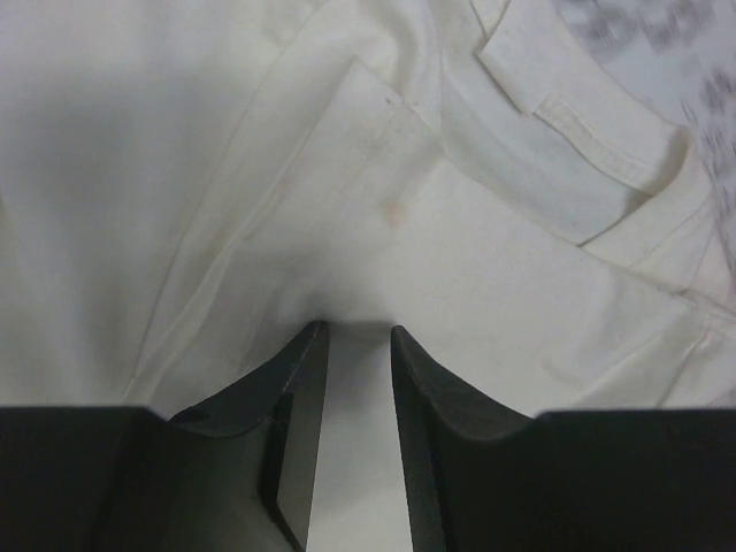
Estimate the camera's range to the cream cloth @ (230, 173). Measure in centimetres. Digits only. 13
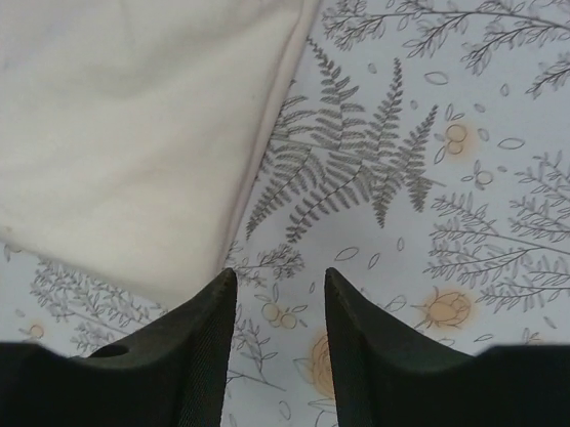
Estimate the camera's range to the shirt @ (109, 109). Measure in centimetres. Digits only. 19
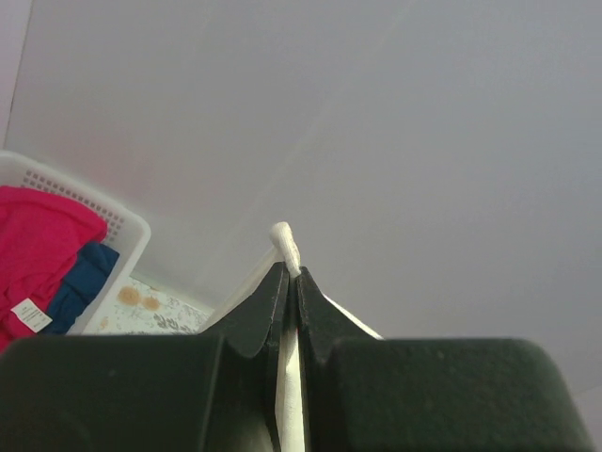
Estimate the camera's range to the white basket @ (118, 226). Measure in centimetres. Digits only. 63
